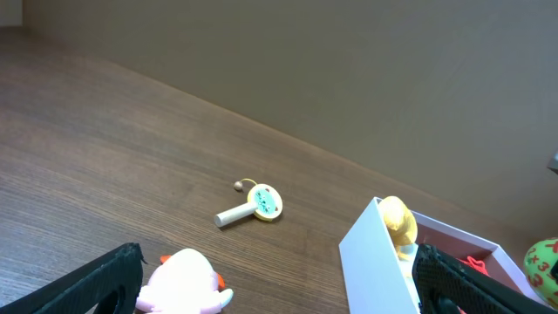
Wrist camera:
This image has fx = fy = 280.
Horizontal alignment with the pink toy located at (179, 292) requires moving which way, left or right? I'd say left.
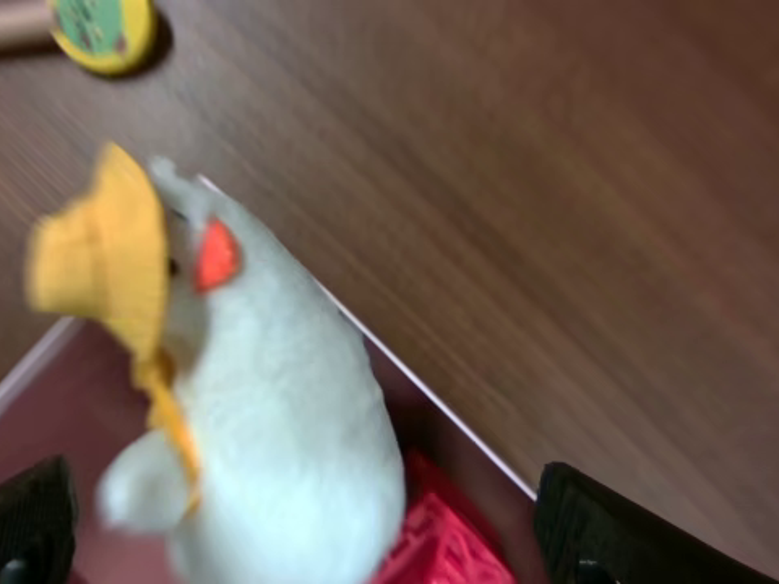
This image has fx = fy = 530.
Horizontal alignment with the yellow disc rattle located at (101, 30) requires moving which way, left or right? I'd say left.
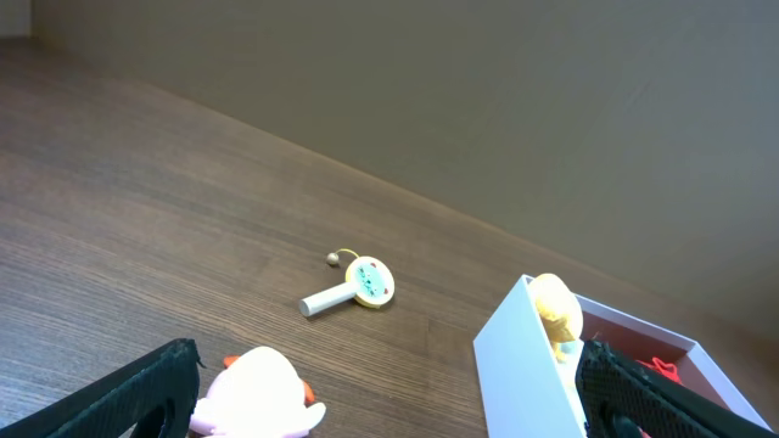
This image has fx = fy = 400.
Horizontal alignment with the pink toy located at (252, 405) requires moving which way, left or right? I'd say left.
